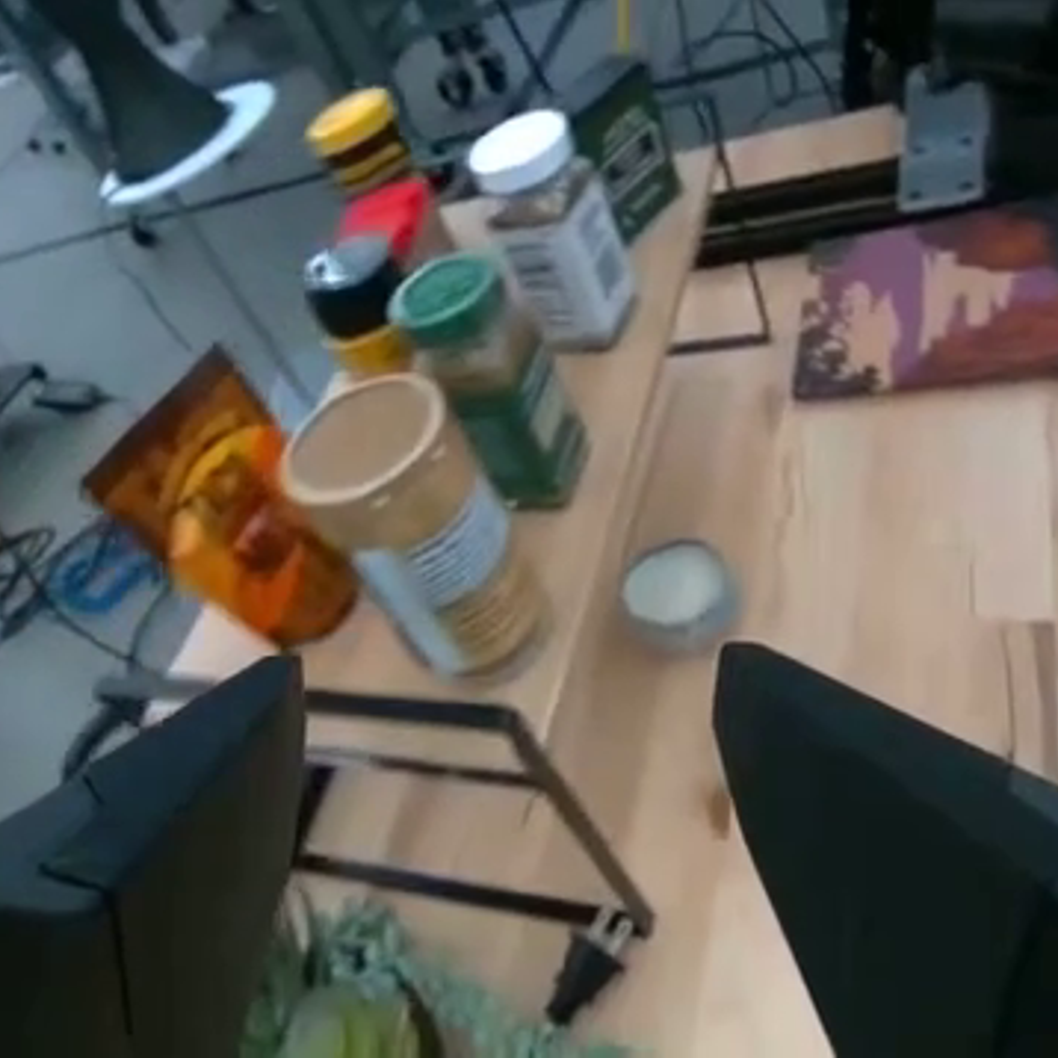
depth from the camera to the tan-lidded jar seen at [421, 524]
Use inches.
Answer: 11.8 in.
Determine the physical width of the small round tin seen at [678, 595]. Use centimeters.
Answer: 5.8 cm.
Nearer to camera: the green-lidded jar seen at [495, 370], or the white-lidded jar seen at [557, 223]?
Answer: The green-lidded jar.
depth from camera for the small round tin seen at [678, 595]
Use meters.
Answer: 0.496 m.
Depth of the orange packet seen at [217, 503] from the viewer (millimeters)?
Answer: 382 mm.
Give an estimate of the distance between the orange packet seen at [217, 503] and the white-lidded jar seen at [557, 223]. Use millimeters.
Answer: 190 mm.
